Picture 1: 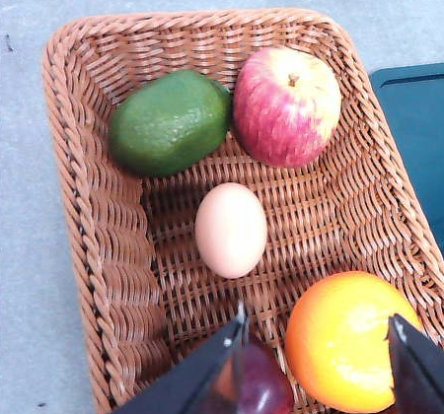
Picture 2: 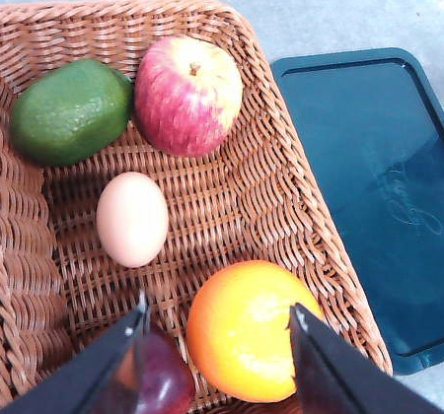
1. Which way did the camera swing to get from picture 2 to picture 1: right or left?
left
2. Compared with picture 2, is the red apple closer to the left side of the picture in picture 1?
no
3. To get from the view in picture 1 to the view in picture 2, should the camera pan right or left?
right
